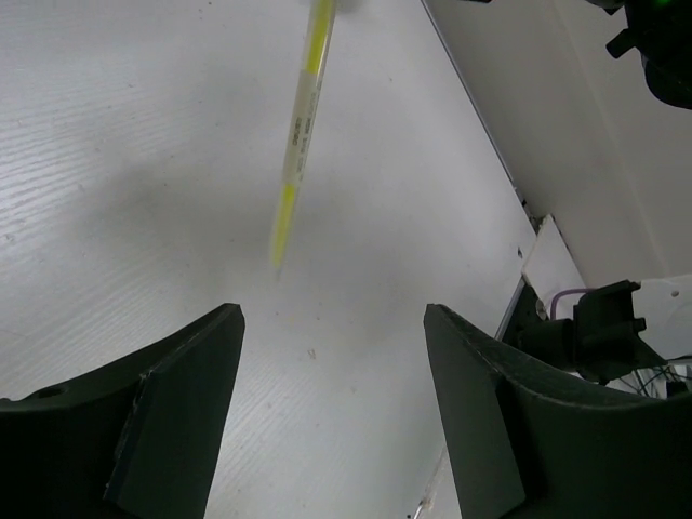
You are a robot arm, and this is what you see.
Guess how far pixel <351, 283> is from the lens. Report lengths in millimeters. Depth: 347 mm.
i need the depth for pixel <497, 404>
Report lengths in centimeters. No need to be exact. Approximately 8 cm.
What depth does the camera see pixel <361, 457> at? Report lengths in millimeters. Its depth is about 311 mm.
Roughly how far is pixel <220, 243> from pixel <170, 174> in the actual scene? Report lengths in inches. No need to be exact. Around 2 in, point to point.
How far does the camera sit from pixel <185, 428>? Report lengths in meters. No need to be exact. Estimated at 0.10 m.
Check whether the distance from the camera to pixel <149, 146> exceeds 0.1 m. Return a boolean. true
